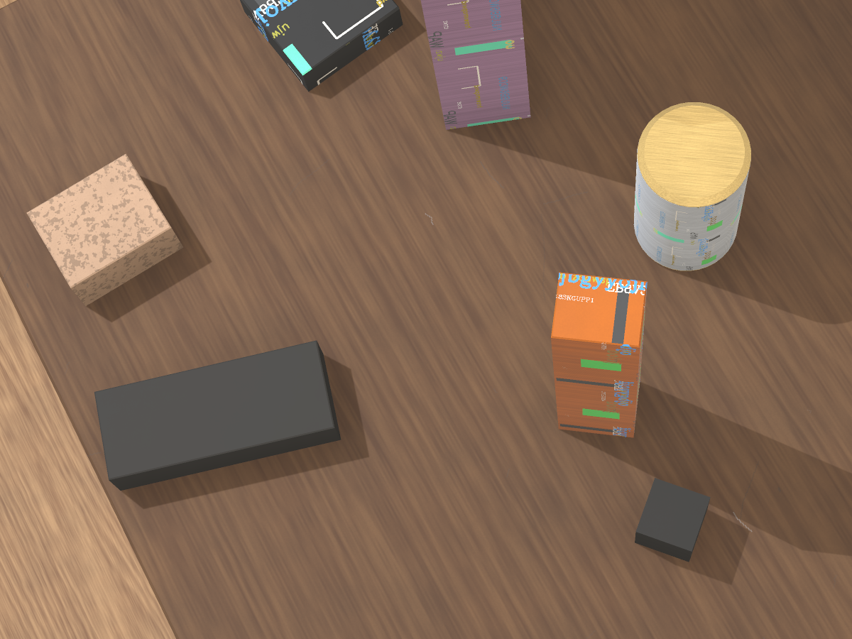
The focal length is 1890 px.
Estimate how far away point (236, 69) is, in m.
1.276
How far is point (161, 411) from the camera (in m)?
1.174
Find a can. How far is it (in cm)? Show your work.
Position in the image: (690, 185)
Edge pixels: (636, 175), (743, 197)
Size in the image = sqrt((743 - 636)^2 + (197 - 175)^2) = 109 px
Actual size ≈ 6.5 cm
Distance from the camera = focal length * actual size / size in the image = 1890 * 6.5 / 109 = 112.7 cm
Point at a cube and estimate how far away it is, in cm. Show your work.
Position in the image: (672, 520)
Edge pixels: (660, 552), (683, 487)
Size in the image = sqrt((683 - 660)^2 + (552 - 487)^2) = 69 px
Actual size ≈ 4.2 cm
Distance from the camera = focal length * actual size / size in the image = 1890 * 4.2 / 69 = 115.0 cm
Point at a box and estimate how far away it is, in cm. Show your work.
Position in the image: (216, 416)
Edge pixels: (102, 442), (330, 389)
Size in the image = sqrt((330 - 102)^2 + (442 - 389)^2) = 234 px
Actual size ≈ 14.5 cm
Distance from the camera = focal length * actual size / size in the image = 1890 * 14.5 / 234 = 117.1 cm
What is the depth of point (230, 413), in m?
1.169
